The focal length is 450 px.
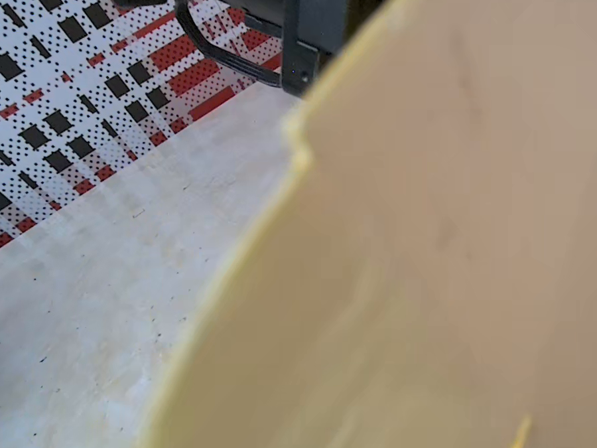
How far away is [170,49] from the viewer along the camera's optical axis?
66.1 centimetres

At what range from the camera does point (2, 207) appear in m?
0.662

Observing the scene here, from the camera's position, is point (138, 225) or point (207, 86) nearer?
point (138, 225)

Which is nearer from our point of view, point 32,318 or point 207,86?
point 32,318

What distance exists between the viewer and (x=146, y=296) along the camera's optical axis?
39.3 centimetres

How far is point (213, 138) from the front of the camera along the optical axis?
22.47 inches

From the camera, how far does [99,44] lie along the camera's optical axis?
0.634 meters

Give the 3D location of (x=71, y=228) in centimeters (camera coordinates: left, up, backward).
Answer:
(23.6, -0.9, -57.0)

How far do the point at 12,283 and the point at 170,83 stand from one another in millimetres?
295

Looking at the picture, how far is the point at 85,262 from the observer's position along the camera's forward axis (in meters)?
0.491

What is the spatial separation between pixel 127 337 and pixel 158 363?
0.052 m

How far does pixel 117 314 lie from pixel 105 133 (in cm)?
34.0

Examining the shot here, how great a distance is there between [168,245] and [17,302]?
6.45 inches

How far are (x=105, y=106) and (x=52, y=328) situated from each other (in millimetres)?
322

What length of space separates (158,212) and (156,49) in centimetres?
25.6

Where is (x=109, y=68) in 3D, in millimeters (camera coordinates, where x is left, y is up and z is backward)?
(220, 176, -646)

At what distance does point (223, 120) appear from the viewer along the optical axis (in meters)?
0.599

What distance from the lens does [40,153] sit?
655mm

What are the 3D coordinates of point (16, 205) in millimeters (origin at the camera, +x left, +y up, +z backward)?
(334, 16, -665)

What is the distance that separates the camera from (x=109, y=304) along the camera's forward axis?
1.352 ft
